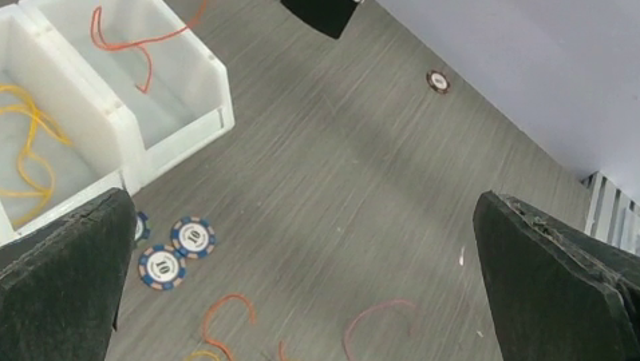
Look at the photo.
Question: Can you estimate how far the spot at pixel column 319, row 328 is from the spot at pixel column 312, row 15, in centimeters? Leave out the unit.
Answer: 40.4

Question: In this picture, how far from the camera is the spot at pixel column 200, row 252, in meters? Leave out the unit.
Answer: 0.533

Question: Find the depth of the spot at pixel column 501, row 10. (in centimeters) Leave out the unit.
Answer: 82.1

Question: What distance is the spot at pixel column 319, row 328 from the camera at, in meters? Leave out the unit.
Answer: 0.556

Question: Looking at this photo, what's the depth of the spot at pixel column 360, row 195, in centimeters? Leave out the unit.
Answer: 65.6

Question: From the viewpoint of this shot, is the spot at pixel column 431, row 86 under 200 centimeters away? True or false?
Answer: True.

